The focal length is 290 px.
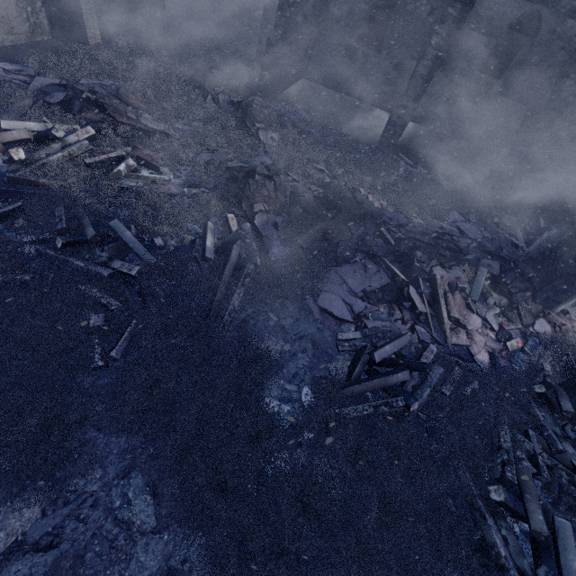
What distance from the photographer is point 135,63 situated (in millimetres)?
10891

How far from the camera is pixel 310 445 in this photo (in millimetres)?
4500

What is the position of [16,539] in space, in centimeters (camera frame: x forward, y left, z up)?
(309, 291, -270)

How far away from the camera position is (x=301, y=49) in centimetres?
1074

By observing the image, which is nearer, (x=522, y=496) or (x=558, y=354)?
(x=522, y=496)

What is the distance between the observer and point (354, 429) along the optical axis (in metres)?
4.57

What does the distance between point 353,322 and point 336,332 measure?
1.68ft

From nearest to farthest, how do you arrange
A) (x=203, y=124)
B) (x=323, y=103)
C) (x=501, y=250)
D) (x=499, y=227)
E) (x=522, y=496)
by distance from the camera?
(x=522, y=496), (x=501, y=250), (x=203, y=124), (x=499, y=227), (x=323, y=103)

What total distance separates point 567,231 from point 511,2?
733 centimetres

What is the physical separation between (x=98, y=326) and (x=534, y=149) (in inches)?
601

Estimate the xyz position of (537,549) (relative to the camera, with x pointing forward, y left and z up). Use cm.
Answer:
(413, -358, -375)

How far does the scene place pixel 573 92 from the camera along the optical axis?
8953mm

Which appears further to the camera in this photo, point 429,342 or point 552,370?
point 552,370

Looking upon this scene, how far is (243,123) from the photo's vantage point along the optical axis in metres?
9.46

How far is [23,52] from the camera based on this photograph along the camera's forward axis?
29.9 ft

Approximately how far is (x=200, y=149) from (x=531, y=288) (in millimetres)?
10320

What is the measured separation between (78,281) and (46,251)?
1.06 metres

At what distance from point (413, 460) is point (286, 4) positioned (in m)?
13.1

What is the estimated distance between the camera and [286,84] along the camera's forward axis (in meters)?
11.4

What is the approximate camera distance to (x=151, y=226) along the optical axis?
19.8ft

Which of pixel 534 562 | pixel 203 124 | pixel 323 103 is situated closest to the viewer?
pixel 534 562

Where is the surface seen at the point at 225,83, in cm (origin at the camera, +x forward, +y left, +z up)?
(1048, 228, 745)

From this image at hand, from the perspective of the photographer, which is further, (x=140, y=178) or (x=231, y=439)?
(x=140, y=178)
